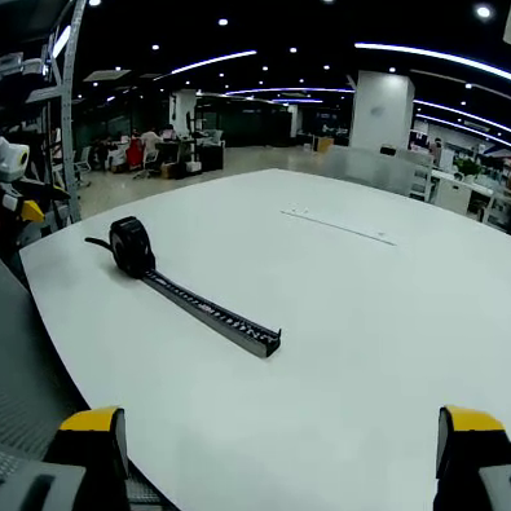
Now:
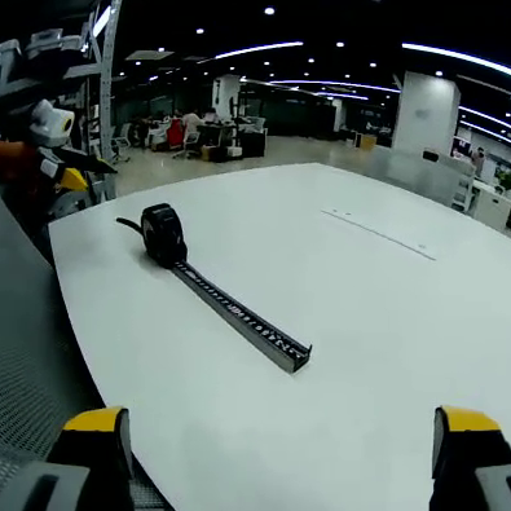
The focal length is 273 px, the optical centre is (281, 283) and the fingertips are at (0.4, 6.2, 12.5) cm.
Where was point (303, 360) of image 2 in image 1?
[275, 344]
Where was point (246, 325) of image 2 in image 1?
[217, 320]
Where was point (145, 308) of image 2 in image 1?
[120, 317]
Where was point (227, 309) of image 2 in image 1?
[197, 308]
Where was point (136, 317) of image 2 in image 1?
[113, 326]
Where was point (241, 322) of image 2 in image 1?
[212, 319]
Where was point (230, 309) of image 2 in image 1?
[201, 308]
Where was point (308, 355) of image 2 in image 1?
[279, 339]
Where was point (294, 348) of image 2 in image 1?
[265, 335]
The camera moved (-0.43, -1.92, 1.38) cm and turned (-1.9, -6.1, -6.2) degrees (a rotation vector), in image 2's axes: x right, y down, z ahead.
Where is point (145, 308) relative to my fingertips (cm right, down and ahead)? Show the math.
In image 1: (120, 317)
Lens distortion: large, but it has little effect on this depth
Corrected for the turn = (120, 317) rotated by (1.9, 6.1, 6.2) degrees = (155, 291)
Parallax in y = 291 − 308 = -17 px
Pixels from centre = 291 − 283 = 8 px
Depth = (focal length × move down − pixels from centre × move ahead) ÷ parallax = (273 × (-1.92) − 8 × 1.38) ÷ (-17) = (-524.16 − 11.04) ÷ (-17) = -535.2 ÷ (-17) = 31.5 cm
Right of the camera ≈ -17.3 cm
Down from the camera ≈ 3.2 cm
From the fingertips = (right, down, depth) − fingertips = (-17.3, 3.2, 31.5) − (0.4, 6.2, 12.5) = (-17.7, -3.0, 19.0) cm
Between the fingers? no
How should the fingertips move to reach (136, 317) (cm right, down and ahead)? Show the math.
In image 1: (113, 326)
Lens distortion: large, but it has little effect on this depth
Corrected for the turn = (113, 326) rotated by (1.9, 6.1, 6.2) degrees = (148, 299)
Parallax in y = 299 − 317 = -18 px
Pixels from centre = 299 − 283 = 16 px
Depth = (focal length × move down − pixels from centre × move ahead) ÷ parallax = (273 × (-1.92) − 16 × 1.38) ÷ (-18) = (-524.16 − 22.08) ÷ (-18) = -546.24 ÷ (-18) = 30.3 cm
Right of the camera ≈ -18.0 cm
Down from the camera ≈ 4.3 cm
From the fingertips = (right, down, depth) − fingertips = (-18.0, 4.3, 30.3) − (0.4, 6.2, 12.5) = (-18.4, -1.9, 17.8) cm
Between the fingers? no
